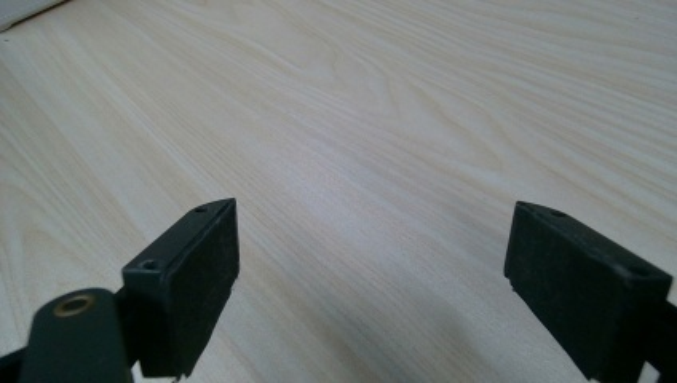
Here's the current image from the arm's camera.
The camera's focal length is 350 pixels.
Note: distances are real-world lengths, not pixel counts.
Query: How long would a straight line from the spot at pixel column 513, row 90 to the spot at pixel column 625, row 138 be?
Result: Roughly 56 millimeters.
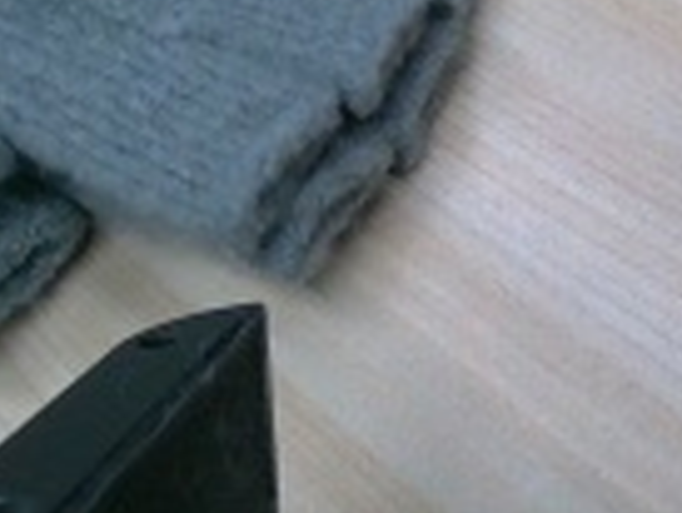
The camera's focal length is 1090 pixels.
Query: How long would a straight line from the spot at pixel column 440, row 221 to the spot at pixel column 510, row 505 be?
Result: Roughly 42 millimeters.
